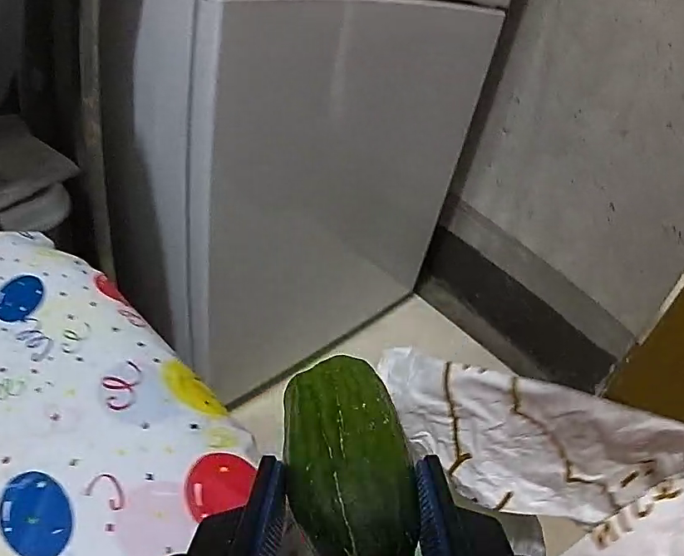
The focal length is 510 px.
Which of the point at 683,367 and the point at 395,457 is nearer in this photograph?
the point at 395,457

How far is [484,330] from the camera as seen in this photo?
1036 millimetres

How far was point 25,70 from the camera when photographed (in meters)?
0.700

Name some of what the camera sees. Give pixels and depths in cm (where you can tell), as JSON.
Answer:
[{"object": "white plastic bag", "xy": [551, 445]}, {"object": "grey refrigerator", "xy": [343, 112], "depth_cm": 57.3}, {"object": "green cucumber", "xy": [351, 474], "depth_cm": 11.0}]

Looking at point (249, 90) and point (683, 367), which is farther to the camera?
point (683, 367)

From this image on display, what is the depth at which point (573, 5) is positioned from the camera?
687 millimetres

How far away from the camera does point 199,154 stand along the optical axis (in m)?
0.488

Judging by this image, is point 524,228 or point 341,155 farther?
point 524,228

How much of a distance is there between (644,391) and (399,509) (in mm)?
876

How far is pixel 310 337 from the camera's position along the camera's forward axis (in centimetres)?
83.7

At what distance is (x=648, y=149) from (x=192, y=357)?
768 millimetres

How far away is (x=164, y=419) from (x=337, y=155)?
0.450 m

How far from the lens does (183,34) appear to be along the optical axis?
439 millimetres

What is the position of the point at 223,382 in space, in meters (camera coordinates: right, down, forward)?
(-0.173, 0.150, 0.722)

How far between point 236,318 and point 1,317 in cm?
39.6

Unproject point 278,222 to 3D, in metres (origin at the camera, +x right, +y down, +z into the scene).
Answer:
(-0.076, -0.067, 0.606)

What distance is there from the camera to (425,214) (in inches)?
34.87

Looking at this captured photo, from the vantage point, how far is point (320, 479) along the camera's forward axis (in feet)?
0.362
